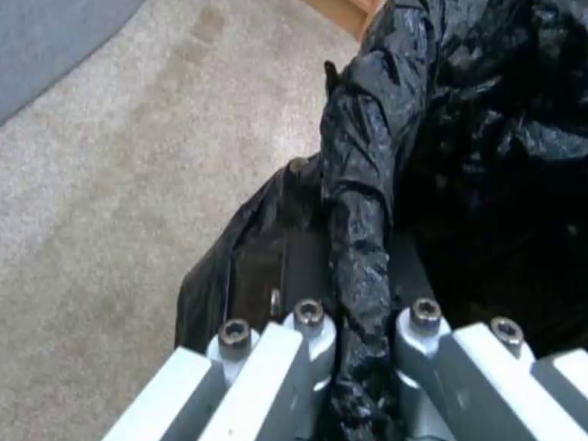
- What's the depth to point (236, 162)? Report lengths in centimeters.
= 54.8
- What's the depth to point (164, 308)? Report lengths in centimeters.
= 40.7
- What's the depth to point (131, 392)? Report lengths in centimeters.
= 35.8
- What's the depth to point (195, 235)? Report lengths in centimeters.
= 46.5
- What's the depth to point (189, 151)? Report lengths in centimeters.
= 52.2
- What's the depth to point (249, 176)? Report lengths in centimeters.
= 54.5
